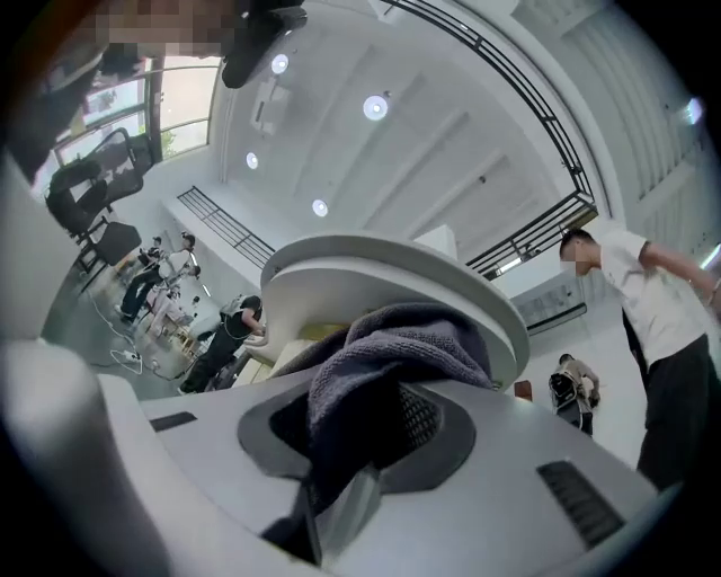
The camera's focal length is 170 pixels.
1. The surface at (322, 337) — depth in mm? Return JSON.
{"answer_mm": 164}
2. Is the surface at (380, 354) or is the surface at (466, 304) the farther one from the camera? Return JSON.
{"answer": "surface at (466, 304)"}
3. I need to know which of the surface at (314, 402) and the surface at (281, 263) is farther from the camera. Return JSON.
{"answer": "surface at (281, 263)"}
